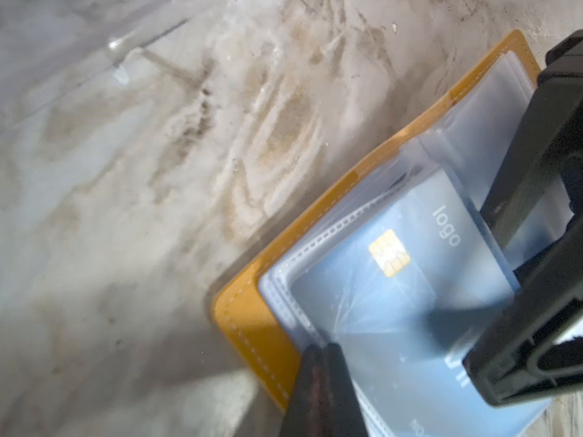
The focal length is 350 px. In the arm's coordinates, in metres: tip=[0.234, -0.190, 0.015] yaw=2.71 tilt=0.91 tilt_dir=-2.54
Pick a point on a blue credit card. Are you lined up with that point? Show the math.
Blue credit card: at (416, 264)
Going straight down, the gripper lands at: (302, 366)
Error right in the image ≈ 0.020 m
Error up in the image ≈ 0.026 m
Image right, in the arm's axes = (cos(yaw), sin(yaw)) = (cos(2.71), sin(2.71)) = (-0.908, 0.418)
Image up, in the arm's axes = (-sin(yaw), cos(yaw)) = (-0.418, -0.908)
Move = error right × image right + error up × image up = 0.020 × (-0.908, 0.418) + 0.026 × (-0.418, -0.908) = (-0.029, -0.015) m
Goal = tip + move = (0.234, -0.190) + (-0.029, -0.015) = (0.205, -0.205) m
Distance to move = √((-0.029)² + (-0.015)²) = 0.033 m
Lined up (within 0.02 m)? 0.033 ≥ 0.02, so no
